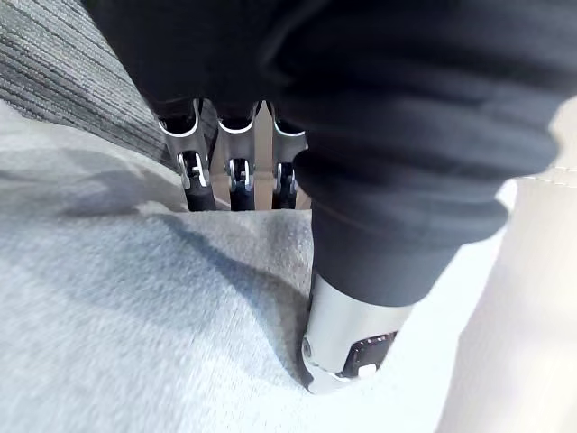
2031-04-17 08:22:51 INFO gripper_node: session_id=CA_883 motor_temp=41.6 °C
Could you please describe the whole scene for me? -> This is a close-up view of a robotic hand with black and silver parts reaching down to some soft, light grey material. A ribbed, darker grey textile is visible at the upper left, and a smooth beige surface lies on the right. Bright light washes out parts of the picture.
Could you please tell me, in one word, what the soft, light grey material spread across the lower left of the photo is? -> Fabric.
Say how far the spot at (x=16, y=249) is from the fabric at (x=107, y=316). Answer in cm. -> Around 3.1 cm.
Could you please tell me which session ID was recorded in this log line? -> The recorded session ID is CA_883.
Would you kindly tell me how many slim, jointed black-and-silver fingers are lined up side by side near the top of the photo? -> There are three slim, jointed fingers lined up side by side.
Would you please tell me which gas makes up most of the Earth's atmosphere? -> Nitrogen makes up most of the Earth's atmosphere, at about 78 percent.
